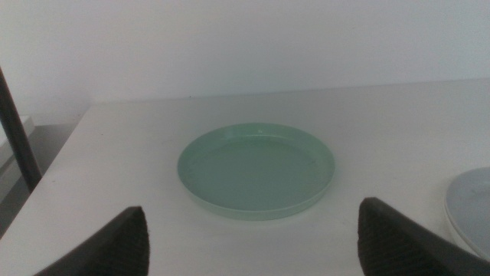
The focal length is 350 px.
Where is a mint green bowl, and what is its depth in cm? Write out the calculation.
Location: (256, 170)
Edges: (178, 171), (334, 171)
Size in pixels = 334 - 178 = 156 px
True size ≈ 18.1 cm
Distance from the camera = focal length · true size / size in pixels = 350 · 18.1 / 156 = 40.6 cm
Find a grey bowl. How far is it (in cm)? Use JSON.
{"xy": [471, 211], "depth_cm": 34.6}
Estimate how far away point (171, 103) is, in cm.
62.0
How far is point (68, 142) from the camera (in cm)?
50.7
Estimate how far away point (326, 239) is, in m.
0.324
